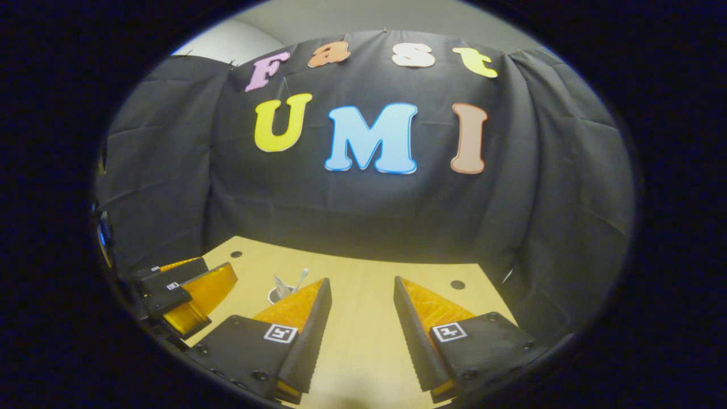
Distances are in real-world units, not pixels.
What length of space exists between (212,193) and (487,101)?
5.134 ft

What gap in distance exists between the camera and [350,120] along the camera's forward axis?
656 millimetres

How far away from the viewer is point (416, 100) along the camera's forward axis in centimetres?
60.2

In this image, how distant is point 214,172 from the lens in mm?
783

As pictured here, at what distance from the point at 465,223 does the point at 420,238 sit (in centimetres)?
21.3

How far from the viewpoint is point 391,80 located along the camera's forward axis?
0.59 meters

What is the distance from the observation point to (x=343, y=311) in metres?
0.45

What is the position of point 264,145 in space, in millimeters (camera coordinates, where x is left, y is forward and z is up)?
(478, 722, 348)

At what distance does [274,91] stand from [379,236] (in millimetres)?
985

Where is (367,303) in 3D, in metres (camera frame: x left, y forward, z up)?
(-0.008, 0.488, -0.324)

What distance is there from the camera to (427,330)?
61 mm

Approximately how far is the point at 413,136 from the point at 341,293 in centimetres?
69.1

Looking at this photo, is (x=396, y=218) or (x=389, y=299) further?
(x=396, y=218)

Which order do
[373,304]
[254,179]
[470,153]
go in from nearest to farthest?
[373,304] → [470,153] → [254,179]

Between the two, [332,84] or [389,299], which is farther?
[332,84]

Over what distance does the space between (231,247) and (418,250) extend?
0.85 m

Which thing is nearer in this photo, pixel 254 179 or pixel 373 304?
pixel 373 304

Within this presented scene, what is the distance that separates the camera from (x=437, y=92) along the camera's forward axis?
57.8 cm

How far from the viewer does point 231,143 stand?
2.423 feet

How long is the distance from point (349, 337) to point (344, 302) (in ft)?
0.47

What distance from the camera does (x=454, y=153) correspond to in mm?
630

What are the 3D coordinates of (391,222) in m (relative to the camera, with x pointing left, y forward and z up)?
(-0.106, 0.723, -0.062)

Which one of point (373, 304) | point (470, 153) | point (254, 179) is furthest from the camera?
point (254, 179)
